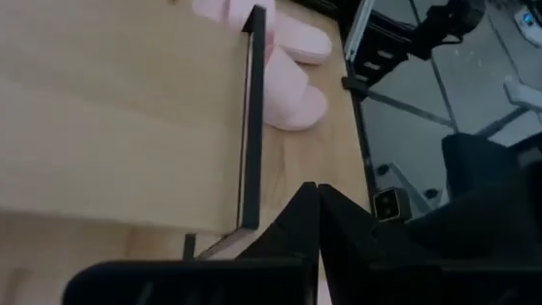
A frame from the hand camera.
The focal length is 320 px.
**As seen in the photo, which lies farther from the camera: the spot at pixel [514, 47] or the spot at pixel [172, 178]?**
The spot at pixel [514, 47].

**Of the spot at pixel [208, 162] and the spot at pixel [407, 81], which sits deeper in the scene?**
The spot at pixel [407, 81].

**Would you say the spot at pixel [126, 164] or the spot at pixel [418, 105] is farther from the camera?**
The spot at pixel [418, 105].

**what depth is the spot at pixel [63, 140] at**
~19.4 centimeters.

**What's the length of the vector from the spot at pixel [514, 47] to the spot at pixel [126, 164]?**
~480.4 centimeters.

